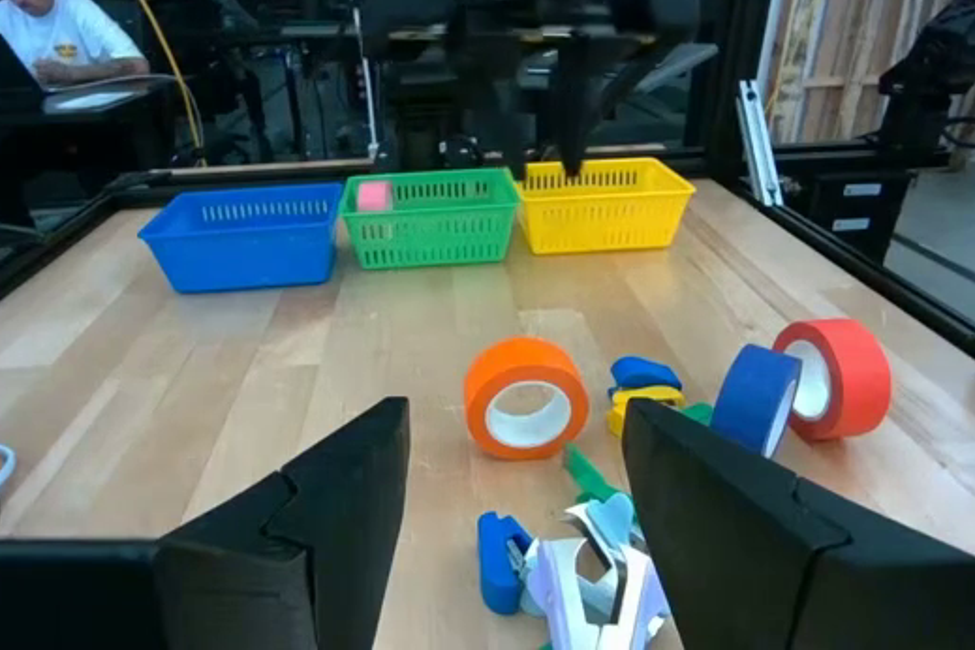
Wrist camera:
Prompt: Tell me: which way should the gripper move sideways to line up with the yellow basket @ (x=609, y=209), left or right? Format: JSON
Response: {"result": "right"}

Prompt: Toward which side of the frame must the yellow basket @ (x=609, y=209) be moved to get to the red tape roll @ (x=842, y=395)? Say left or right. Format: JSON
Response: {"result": "right"}

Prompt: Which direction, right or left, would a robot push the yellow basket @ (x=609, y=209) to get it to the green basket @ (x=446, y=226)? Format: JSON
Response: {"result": "left"}

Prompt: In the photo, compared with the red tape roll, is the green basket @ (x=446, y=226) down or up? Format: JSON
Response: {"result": "up"}

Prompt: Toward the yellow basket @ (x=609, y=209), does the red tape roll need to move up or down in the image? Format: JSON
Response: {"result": "up"}

